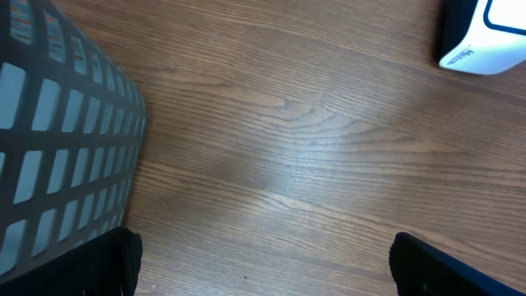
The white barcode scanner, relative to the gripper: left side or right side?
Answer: right
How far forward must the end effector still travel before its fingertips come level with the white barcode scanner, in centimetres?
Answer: 25.9 cm
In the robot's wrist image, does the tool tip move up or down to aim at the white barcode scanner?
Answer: up
